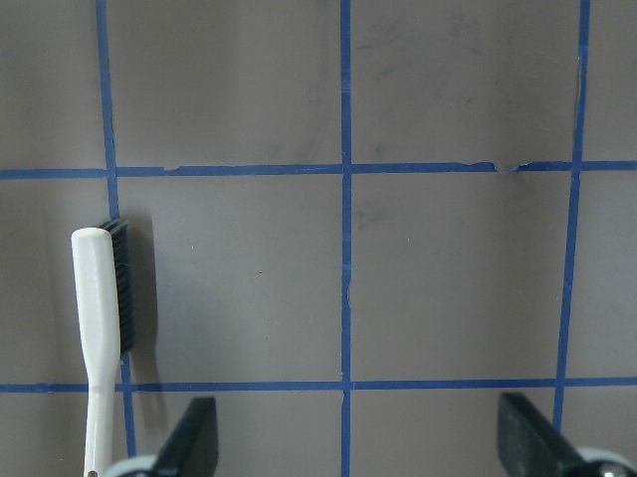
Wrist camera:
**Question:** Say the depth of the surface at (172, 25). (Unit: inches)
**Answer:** 17.9 inches from the camera.

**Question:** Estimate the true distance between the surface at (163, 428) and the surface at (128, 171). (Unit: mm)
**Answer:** My estimate is 290 millimeters.

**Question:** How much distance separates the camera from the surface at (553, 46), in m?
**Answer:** The surface at (553, 46) sits about 0.459 meters away.

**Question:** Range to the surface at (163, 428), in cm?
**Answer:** It's 52.0 centimeters away.

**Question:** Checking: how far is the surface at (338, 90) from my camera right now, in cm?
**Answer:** 46.6 centimeters, roughly.

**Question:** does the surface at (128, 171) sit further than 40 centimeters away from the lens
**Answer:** Yes

